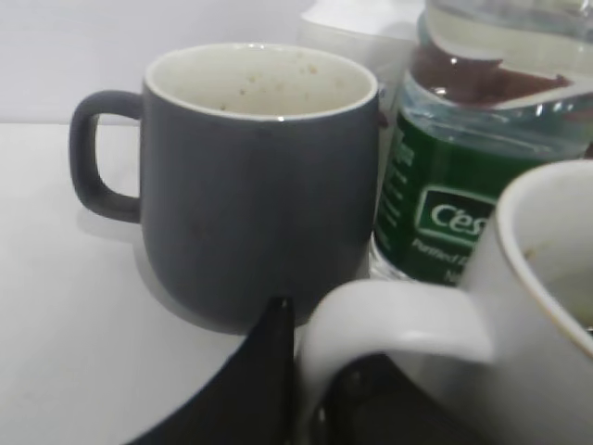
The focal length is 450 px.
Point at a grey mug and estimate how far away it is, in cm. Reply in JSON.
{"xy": [251, 185], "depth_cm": 12.9}
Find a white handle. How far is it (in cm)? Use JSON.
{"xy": [398, 320], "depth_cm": 7.6}
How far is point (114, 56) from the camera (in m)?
0.28
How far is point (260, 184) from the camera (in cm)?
12.9
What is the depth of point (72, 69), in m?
0.28
